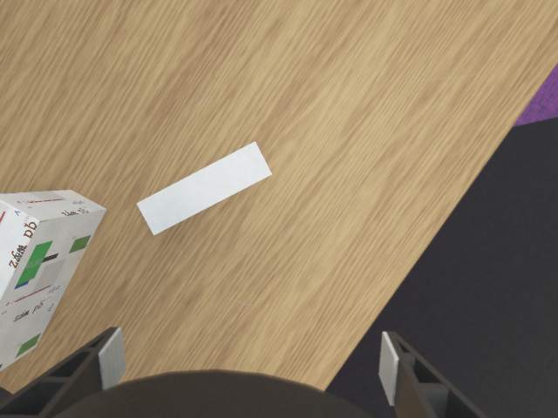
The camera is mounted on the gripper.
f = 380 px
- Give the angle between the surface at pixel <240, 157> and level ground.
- 0°.
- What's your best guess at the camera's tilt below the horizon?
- 85°.
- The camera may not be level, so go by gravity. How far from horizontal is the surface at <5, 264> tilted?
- 0°.
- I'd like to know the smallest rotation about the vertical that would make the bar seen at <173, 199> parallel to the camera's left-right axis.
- 27°.
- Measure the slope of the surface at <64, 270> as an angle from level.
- 90°.
